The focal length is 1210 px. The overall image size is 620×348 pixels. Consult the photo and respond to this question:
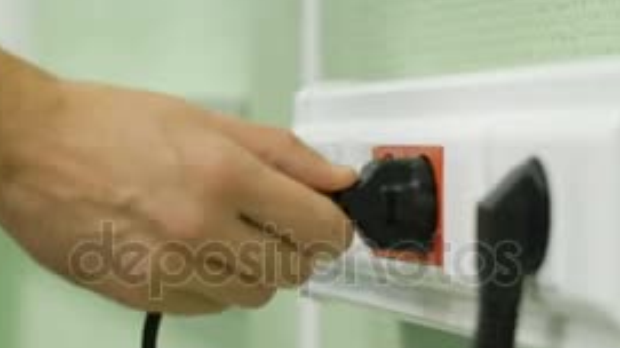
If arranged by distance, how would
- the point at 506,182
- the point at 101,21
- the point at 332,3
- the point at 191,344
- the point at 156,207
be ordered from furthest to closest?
the point at 101,21 > the point at 191,344 > the point at 332,3 > the point at 156,207 > the point at 506,182

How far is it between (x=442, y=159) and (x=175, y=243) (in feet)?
0.36

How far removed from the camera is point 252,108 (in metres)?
0.77

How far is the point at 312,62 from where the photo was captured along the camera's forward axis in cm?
68

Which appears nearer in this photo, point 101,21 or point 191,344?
point 191,344

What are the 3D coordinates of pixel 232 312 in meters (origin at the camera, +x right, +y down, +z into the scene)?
(-0.05, 0.09, 0.79)

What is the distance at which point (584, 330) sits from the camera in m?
0.40

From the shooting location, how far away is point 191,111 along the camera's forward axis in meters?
0.49

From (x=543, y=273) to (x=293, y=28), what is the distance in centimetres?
34

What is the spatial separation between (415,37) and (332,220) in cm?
14

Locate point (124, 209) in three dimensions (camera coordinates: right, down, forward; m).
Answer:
(-0.07, 0.01, 0.48)

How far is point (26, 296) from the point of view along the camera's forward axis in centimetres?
111

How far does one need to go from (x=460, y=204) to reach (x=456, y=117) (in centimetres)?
4

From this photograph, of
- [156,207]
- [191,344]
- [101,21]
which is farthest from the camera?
[101,21]

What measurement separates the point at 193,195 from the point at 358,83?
157 millimetres

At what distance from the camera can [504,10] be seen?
0.52 meters

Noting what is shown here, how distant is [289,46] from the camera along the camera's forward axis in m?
0.72

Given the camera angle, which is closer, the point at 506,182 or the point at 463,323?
the point at 506,182

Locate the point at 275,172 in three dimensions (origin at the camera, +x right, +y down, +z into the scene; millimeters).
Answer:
(-14, -1, 476)

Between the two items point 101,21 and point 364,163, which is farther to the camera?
point 101,21

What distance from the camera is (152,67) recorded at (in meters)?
0.91

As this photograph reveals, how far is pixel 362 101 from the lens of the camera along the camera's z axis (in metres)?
0.54
